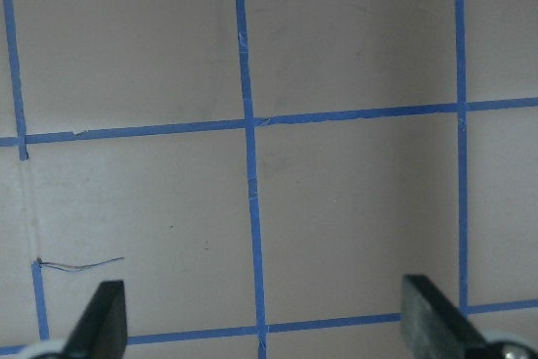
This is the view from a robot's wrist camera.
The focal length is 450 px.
So is the blue tape near (36, 273) left of the fingers, or right of them?
Answer: The answer is left.
tcp to the blue tape near (36, 273) along the approach axis, how far
Answer: About 0.335 m.
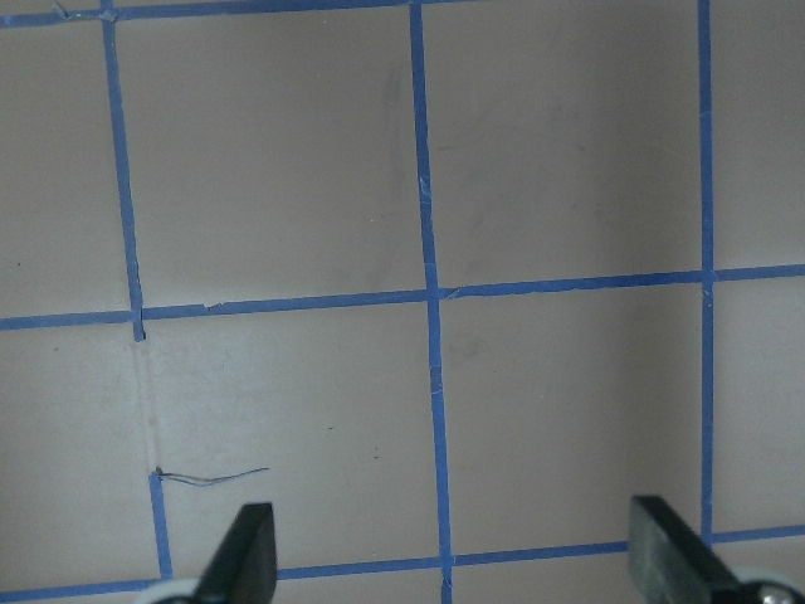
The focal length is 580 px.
So is the blue tape near (157, 497) left of the fingers, or right of them?
Answer: The answer is left.
tcp to the blue tape near (157, 497) along the approach axis, how far
Answer: About 0.334 m.
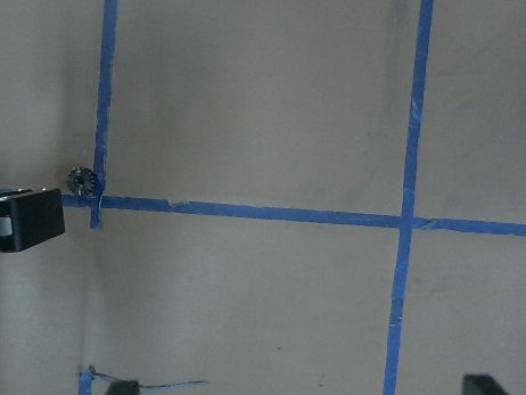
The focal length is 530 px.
So is the blue tape near (108, 101) left of the fingers, or right of them?
Answer: The answer is left.
tcp to the blue tape near (108, 101) along the approach axis, how far
Answer: About 0.261 m.
